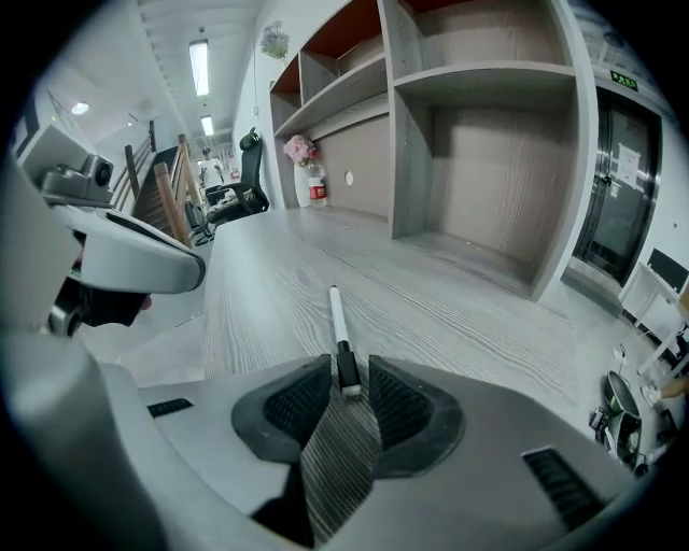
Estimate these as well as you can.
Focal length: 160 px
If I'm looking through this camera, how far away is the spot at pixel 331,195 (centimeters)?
Estimated at 63.3 centimeters.
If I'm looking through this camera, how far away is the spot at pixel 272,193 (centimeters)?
Estimated at 134.1 centimeters.
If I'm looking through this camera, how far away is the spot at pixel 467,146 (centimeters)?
Estimated at 21.4 centimeters.
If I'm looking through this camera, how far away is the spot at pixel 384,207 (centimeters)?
Estimated at 44.4 centimeters.
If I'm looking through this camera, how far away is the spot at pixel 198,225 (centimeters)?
Estimated at 250.4 centimeters.
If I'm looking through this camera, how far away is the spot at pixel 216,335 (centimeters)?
Estimated at 13.5 centimeters.
